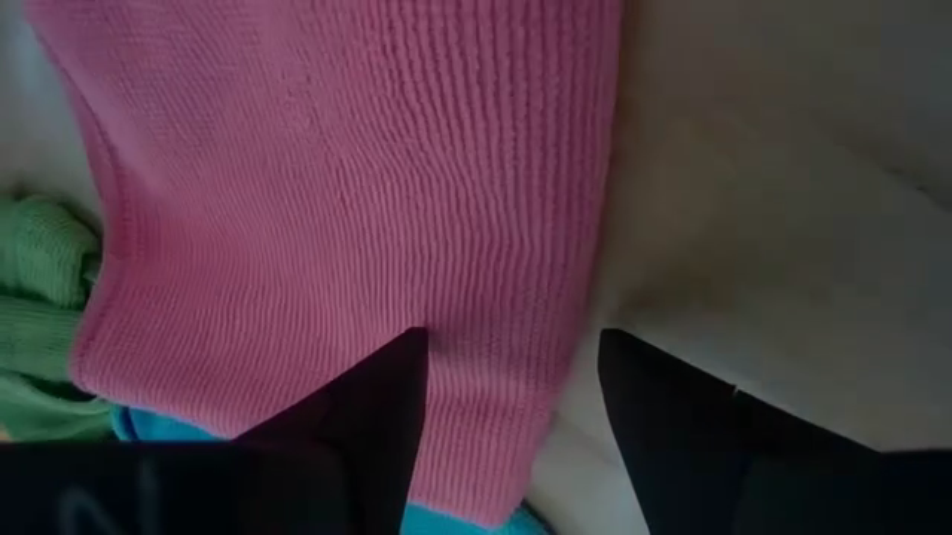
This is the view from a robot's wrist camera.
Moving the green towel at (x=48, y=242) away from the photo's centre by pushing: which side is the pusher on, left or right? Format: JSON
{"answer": "right"}
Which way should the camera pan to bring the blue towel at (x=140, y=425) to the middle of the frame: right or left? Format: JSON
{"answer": "left"}
